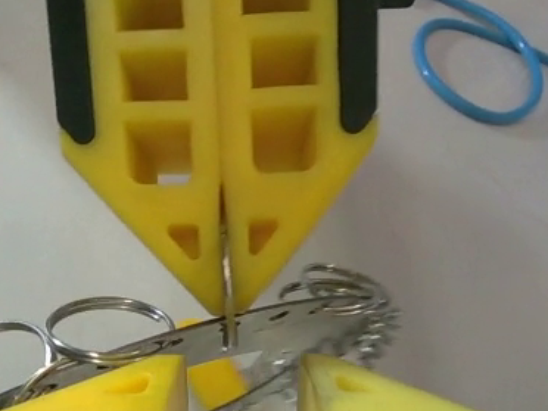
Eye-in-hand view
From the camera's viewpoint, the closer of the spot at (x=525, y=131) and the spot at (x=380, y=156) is the spot at (x=380, y=156).
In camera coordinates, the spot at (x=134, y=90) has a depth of 3.7 in.
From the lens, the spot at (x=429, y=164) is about 15.3 in away.
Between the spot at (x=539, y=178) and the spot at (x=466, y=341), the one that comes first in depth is the spot at (x=466, y=341).
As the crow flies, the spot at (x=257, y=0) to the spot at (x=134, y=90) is 1.0 in.
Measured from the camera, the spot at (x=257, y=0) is 3.8 in away.
